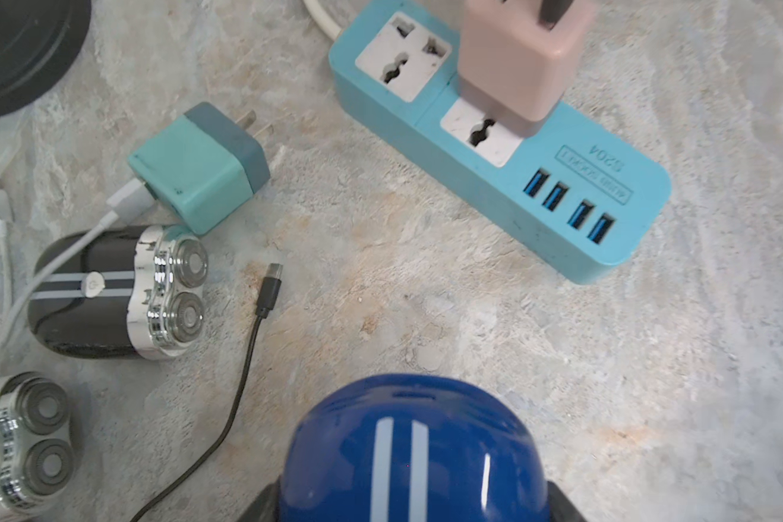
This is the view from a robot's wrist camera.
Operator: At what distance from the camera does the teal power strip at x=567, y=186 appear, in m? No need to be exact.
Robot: 0.17 m from the camera.
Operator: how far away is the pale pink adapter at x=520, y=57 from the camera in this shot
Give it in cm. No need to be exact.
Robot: Maybe 14 cm.
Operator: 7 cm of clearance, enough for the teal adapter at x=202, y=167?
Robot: yes
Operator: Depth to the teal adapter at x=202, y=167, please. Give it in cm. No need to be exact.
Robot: 17 cm.
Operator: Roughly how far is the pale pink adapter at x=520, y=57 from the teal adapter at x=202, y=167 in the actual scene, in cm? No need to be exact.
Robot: They're about 14 cm apart.
